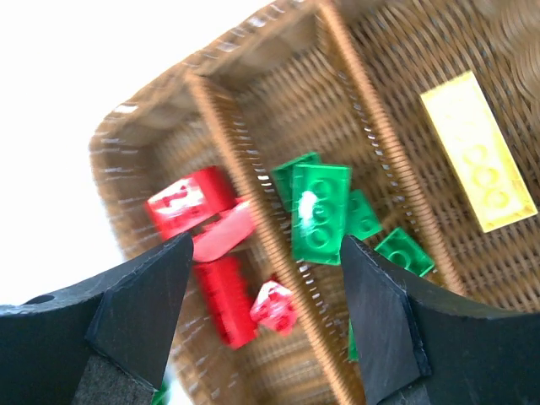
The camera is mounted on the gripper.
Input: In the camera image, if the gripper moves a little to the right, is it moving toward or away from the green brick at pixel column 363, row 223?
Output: toward
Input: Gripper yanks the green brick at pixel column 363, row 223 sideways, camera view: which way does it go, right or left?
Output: left
